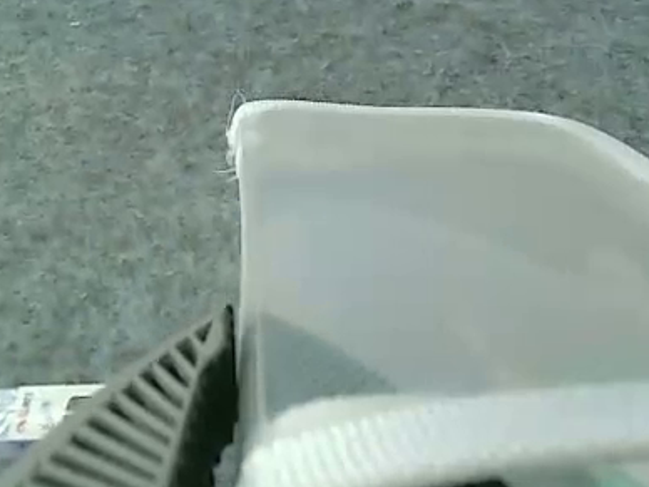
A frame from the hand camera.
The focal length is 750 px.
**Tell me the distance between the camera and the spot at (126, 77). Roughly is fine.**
Roughly 327 mm

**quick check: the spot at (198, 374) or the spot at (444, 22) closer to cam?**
The spot at (198, 374)

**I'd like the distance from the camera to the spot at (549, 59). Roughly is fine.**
Roughly 336 mm

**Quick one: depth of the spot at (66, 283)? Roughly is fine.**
Roughly 266 mm

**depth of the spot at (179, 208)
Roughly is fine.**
Roughly 287 mm

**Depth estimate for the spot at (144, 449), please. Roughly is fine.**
Roughly 94 mm

